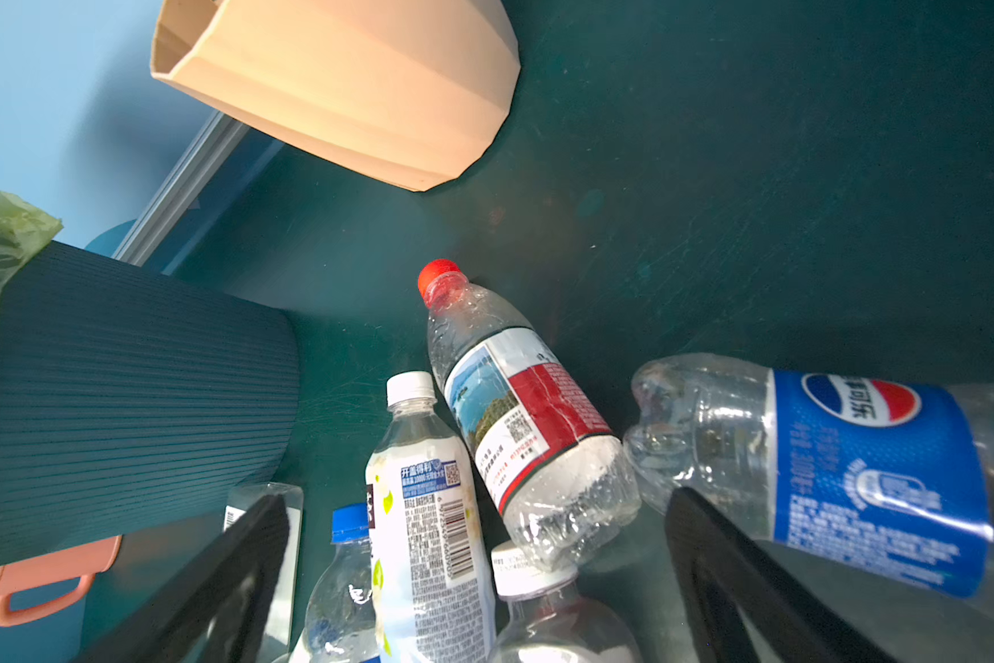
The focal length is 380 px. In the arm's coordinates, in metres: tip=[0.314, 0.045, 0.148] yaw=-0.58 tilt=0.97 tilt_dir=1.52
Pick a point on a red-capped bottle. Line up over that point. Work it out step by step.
Red-capped bottle: pixel (553, 467)
Where the gripper would land: (567, 486)
Offset right in the picture ~ -0.004 m
Offset up in the picture ~ 0.007 m
Picture right, in the arm's axes = (cos(yaw), sin(yaw)) = (cos(-0.58), sin(-0.58)) = (0.836, -0.548)
Picture up, in the arm's axes = (-sin(yaw), cos(yaw)) = (0.548, 0.836)
Move = offset right * picture right + offset up * picture up = -0.004 * (0.836, -0.548) + 0.007 * (0.548, 0.836) = (0.000, 0.008) m
New position = tip + move = (0.314, 0.045) + (0.000, 0.008) = (0.314, 0.053) m
Length of the move = sqrt(0.000**2 + 0.008**2) = 0.008 m
Lined up already (within 0.02 m)? 0.008 < 0.02, so yes
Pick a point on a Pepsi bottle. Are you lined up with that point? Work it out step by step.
Pepsi bottle: pixel (853, 469)
Where the gripper would land: (567, 486)
Offset right in the picture ~ 0.084 m
Offset up in the picture ~ 0.008 m
Picture right, in the arm's axes = (cos(yaw), sin(yaw)) = (cos(-0.58), sin(-0.58)) = (0.836, -0.548)
Picture up, in the arm's axes = (-sin(yaw), cos(yaw)) = (0.548, 0.836)
Move = offset right * picture right + offset up * picture up = 0.084 * (0.836, -0.548) + 0.008 * (0.548, 0.836) = (0.075, -0.039) m
New position = tip + move = (0.314, 0.045) + (0.075, -0.039) = (0.389, 0.006) m
Length of the move = sqrt(0.075**2 + (-0.039)**2) = 0.085 m
Lined up (within 0.02 m)? 0.085 >= 0.02, so no
